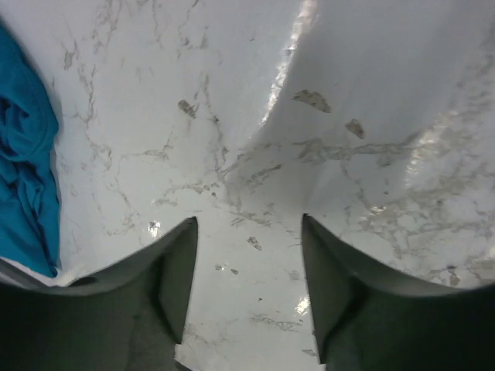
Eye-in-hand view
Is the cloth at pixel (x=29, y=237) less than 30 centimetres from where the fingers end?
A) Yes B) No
A
